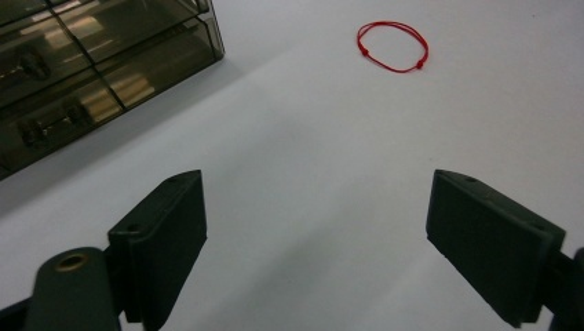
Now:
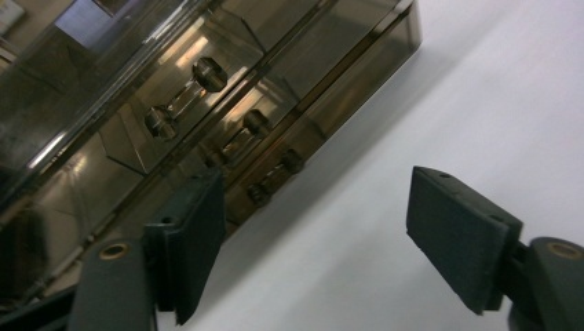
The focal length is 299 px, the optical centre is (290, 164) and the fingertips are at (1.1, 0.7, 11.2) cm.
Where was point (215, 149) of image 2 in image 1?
out of view
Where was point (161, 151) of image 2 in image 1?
out of view
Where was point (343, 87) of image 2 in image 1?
[145, 66]
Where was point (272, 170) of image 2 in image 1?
[58, 120]
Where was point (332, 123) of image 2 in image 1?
[135, 96]
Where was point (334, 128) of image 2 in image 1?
[137, 102]
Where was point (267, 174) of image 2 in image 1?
[52, 122]
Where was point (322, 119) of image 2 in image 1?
[123, 89]
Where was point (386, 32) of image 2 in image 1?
[189, 30]
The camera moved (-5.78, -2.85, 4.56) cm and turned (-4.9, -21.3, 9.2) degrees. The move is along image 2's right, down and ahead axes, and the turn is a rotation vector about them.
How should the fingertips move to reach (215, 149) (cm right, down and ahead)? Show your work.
In image 1: out of view, so can't triangulate
Depth: about 13.6 cm
Right of the camera = (x - centre x) * depth / focal length = (215 - 290) * 13.6 / 299 = -3.4 cm
Down from the camera = (y - centre y) * depth / focal length = (149 - 164) * 13.6 / 299 = -0.7 cm
Offset = (right, down, depth) - fingertips = (-3.4, -0.7, 13.6) - (1.1, 0.7, 11.2) = (-4.5, -1.4, 2.4) cm
If I closed now, would that point be between the fingertips? no
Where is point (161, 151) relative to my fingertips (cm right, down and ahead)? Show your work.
In image 1: out of view, so can't triangulate
Depth: about 12.1 cm
Right of the camera = (x - centre x) * depth / focal length = (161 - 290) * 12.1 / 299 = -5.2 cm
Down from the camera = (y - centre y) * depth / focal length = (151 - 164) * 12.1 / 299 = -0.5 cm
Offset = (right, down, depth) - fingertips = (-5.2, -0.5, 12.1) - (1.1, 0.7, 11.2) = (-6.3, -1.2, 0.9) cm
If I closed now, would that point be between the fingertips? no
